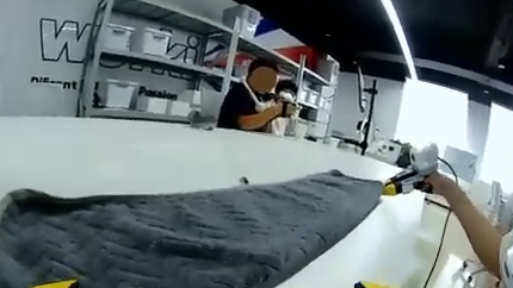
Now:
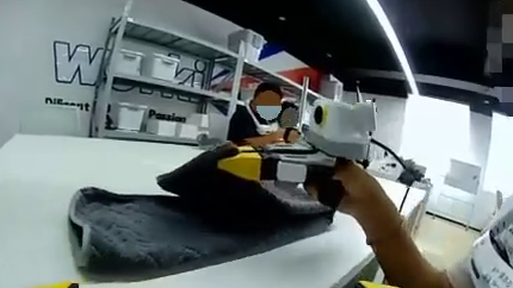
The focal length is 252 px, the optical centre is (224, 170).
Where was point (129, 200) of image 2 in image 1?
[80, 206]
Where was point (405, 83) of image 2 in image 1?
[403, 67]
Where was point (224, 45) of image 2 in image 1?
[219, 21]
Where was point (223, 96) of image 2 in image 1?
[217, 73]
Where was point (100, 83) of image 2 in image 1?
[88, 60]
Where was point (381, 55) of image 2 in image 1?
[381, 37]
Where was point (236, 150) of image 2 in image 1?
moved
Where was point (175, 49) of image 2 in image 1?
[168, 24]
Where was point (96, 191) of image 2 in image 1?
[31, 194]
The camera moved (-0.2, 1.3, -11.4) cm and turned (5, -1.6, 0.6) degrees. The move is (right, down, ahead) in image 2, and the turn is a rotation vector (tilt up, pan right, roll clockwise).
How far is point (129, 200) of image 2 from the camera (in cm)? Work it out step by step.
Same point in image 1: (80, 206)
Lens distortion: too large to triangulate
Estimated depth ≈ 32.7 cm
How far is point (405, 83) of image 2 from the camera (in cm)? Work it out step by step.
Same point in image 1: (403, 67)
Lens distortion: too large to triangulate
Estimated depth ≈ 457.6 cm
